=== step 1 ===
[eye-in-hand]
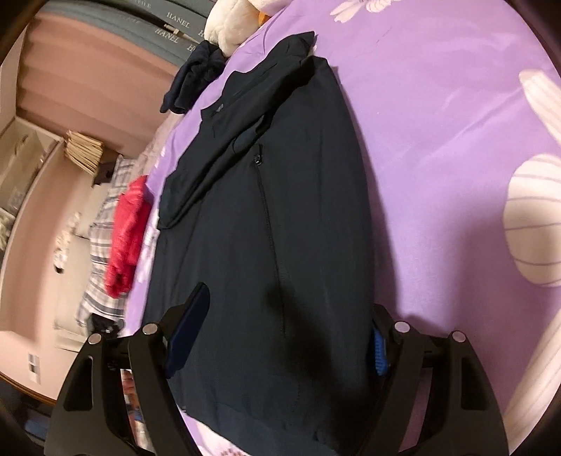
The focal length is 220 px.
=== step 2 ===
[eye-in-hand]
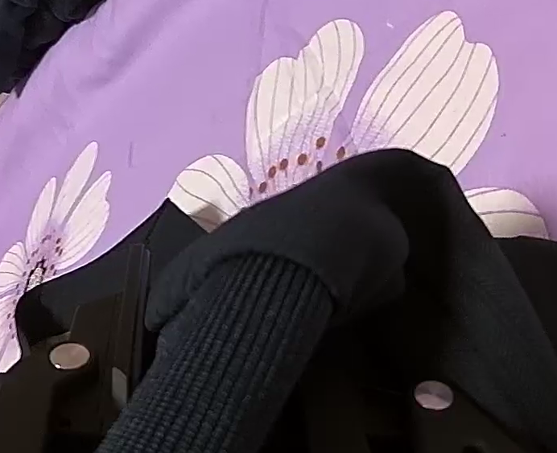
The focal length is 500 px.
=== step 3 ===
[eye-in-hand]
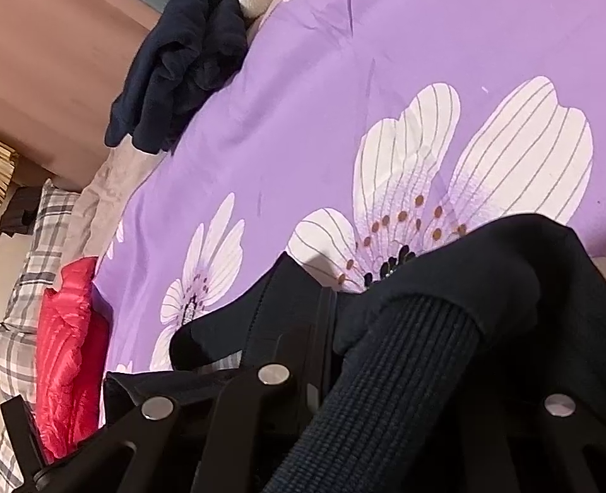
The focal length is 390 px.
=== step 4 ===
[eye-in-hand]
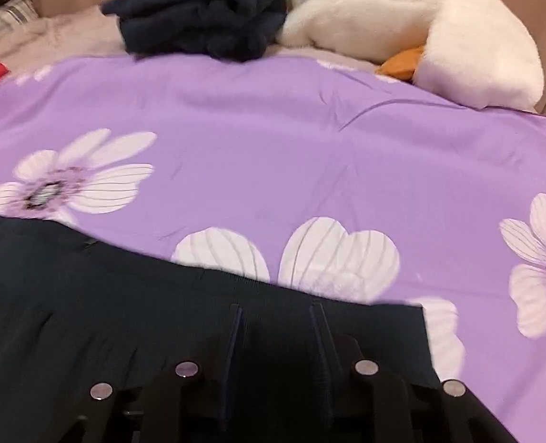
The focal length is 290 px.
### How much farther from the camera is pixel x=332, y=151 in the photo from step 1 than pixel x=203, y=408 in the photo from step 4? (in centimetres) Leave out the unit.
8.2

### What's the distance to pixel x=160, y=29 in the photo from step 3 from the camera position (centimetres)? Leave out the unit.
40.0

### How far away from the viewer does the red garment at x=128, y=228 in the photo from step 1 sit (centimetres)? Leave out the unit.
75.7

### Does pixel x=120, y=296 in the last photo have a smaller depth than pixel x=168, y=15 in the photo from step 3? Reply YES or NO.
YES.

